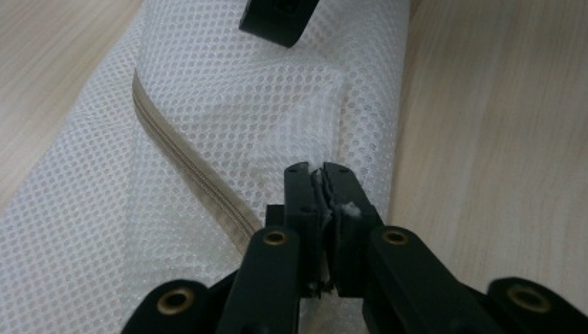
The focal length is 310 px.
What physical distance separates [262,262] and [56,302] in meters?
0.124

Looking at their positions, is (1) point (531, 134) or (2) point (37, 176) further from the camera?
(2) point (37, 176)

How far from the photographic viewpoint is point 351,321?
3.52 inches

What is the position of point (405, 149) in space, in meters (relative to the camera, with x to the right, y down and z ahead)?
(0.050, -0.008, 0.138)

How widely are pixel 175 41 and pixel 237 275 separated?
13.1cm

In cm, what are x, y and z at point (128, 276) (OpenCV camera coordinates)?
(-5.8, 3.9, 10.8)

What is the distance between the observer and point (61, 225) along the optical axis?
0.146m

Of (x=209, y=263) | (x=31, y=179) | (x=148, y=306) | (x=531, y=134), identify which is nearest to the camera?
(x=148, y=306)

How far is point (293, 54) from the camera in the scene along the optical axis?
12.8 centimetres

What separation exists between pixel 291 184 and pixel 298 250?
0.084ft

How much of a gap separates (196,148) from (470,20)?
0.162 m

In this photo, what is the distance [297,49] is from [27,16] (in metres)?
0.236

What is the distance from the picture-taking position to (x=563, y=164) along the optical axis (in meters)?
0.127

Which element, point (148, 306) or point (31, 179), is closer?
point (148, 306)

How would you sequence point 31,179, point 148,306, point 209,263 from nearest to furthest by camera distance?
1. point 148,306
2. point 209,263
3. point 31,179

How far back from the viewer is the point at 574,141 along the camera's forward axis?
0.426 feet

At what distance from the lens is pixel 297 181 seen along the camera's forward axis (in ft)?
0.295

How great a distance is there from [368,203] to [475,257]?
66 mm

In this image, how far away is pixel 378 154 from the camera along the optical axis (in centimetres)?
10.8

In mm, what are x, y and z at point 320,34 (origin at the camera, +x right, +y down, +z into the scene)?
(11, -56, 130)

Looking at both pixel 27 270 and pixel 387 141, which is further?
pixel 27 270

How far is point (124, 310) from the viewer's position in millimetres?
107

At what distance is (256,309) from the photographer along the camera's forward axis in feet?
0.168
